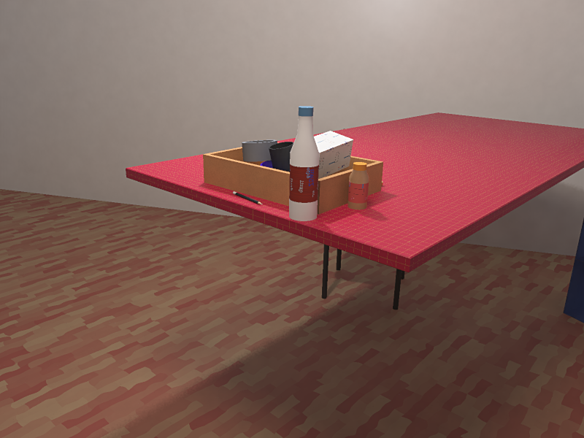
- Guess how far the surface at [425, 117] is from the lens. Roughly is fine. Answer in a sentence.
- The distance between the camera and the surface at [425, 117] comes out to 2.6 m.
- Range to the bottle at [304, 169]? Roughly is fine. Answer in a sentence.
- Judging by eye, the bottle at [304, 169] is 1.0 m from the camera.
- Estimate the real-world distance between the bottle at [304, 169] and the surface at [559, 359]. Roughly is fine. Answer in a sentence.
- Between the bottle at [304, 169] and the surface at [559, 359], the distance is 1.8 m.
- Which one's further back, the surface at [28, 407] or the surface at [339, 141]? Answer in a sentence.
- Measured from the camera, the farther of the surface at [28, 407] and the surface at [339, 141] is the surface at [28, 407].
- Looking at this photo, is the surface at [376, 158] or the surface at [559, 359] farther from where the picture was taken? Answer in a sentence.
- Of the surface at [376, 158] and the surface at [559, 359], the one with the larger depth is the surface at [559, 359].
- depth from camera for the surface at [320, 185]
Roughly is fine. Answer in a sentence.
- The surface at [320, 185] lies at roughly 1.1 m from the camera.
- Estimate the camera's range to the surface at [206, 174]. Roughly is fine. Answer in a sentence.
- The depth of the surface at [206, 174] is 1.3 m.
